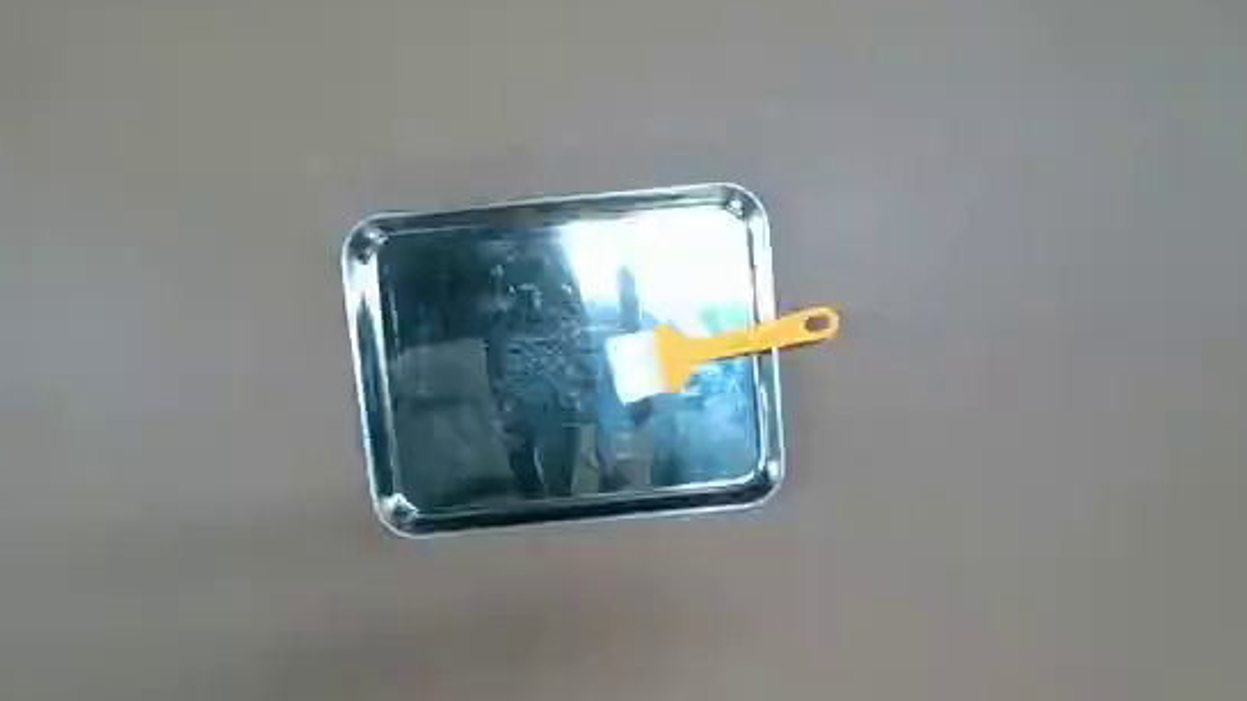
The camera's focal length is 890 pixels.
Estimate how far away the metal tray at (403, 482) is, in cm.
57.3
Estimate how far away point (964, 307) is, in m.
0.58
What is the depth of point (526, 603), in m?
0.59
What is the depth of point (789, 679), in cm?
60.3
